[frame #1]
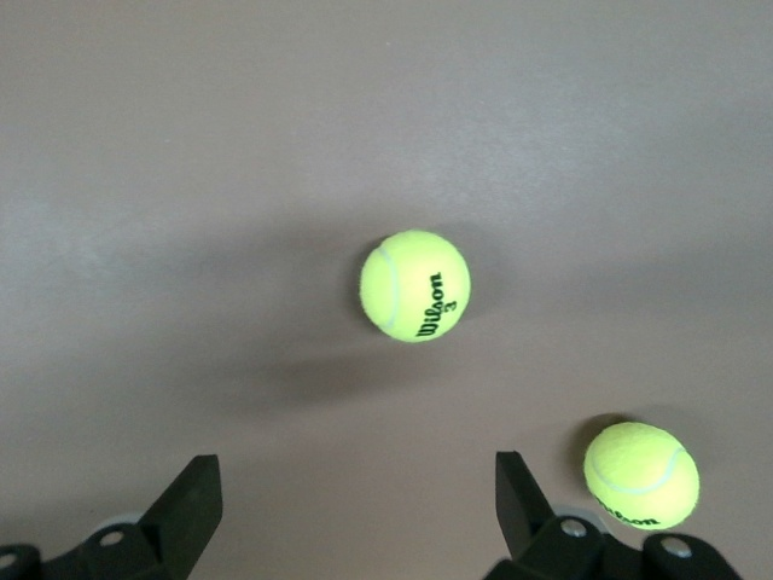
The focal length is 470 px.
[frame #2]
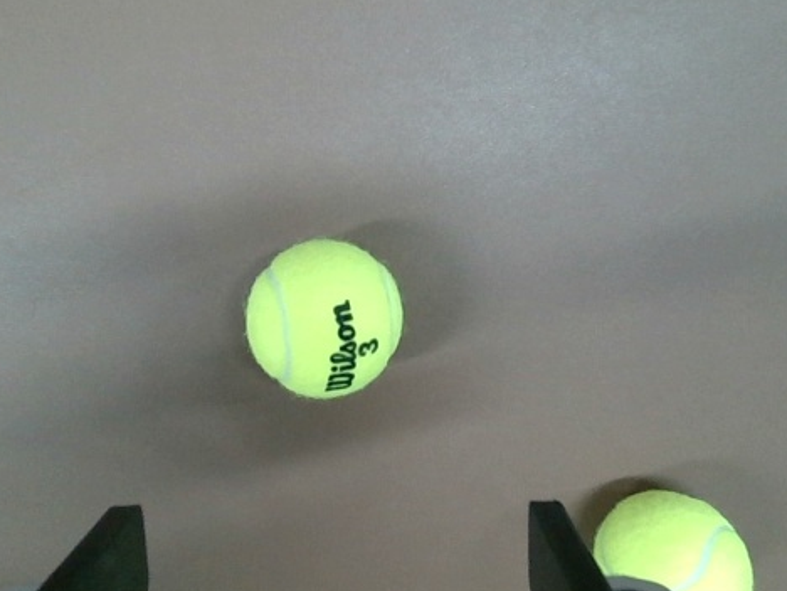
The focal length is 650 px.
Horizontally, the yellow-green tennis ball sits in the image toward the right.
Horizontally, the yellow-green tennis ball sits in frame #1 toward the right.
